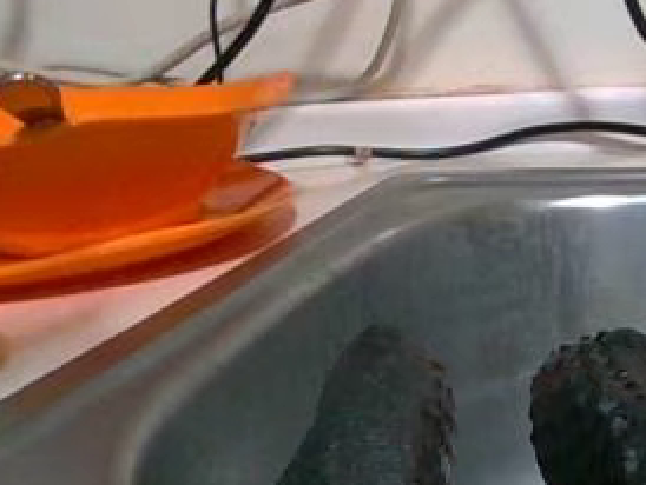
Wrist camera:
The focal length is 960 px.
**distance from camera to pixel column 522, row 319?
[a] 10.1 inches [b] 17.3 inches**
b

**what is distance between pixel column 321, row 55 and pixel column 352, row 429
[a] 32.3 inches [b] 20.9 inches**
b

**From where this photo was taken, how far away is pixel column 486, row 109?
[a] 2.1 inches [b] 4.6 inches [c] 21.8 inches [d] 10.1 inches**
c

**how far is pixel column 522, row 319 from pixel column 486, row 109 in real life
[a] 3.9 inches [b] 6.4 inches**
b

